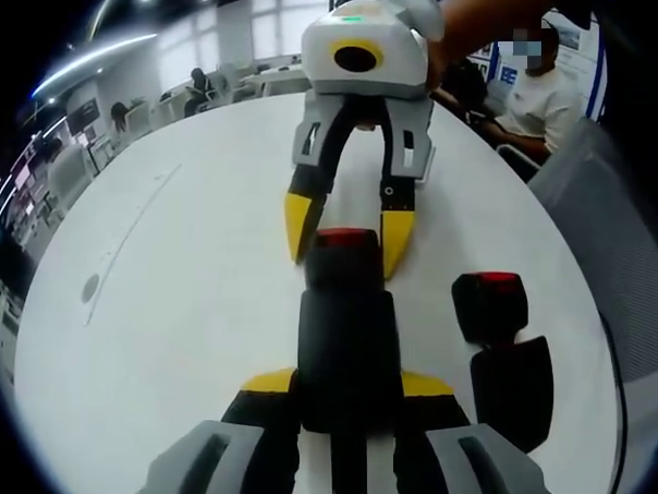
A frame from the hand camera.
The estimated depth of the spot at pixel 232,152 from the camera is 13 inches.
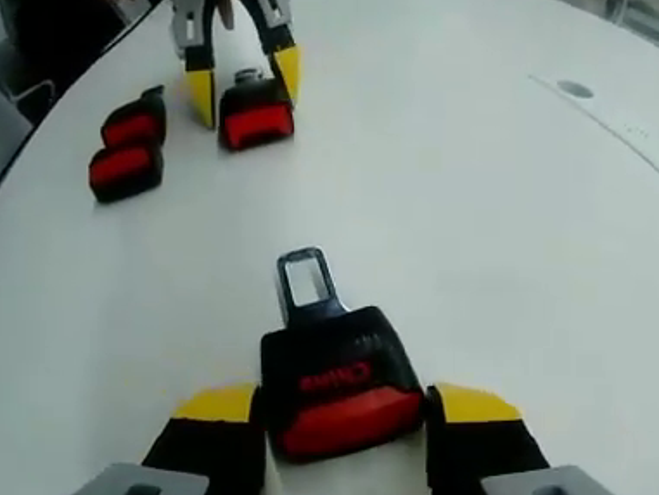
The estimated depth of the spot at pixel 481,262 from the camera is 7 inches.
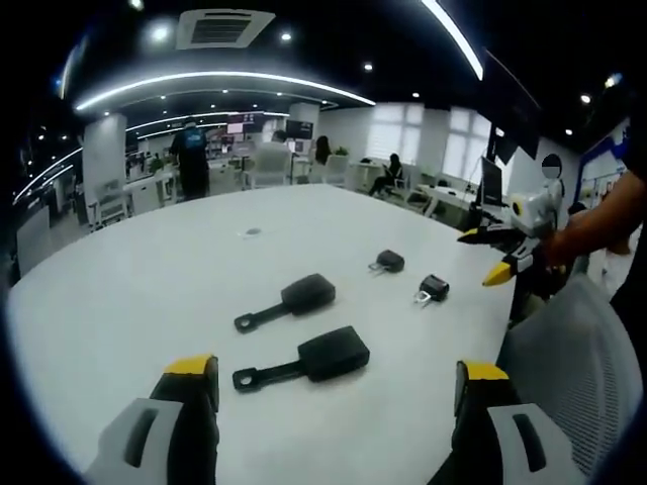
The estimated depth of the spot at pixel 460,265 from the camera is 20 inches.
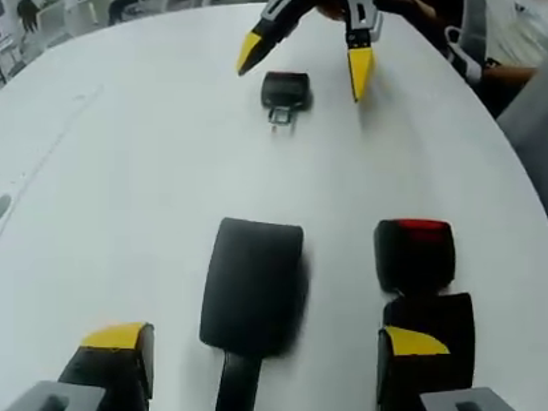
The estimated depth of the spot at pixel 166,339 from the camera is 6 inches.
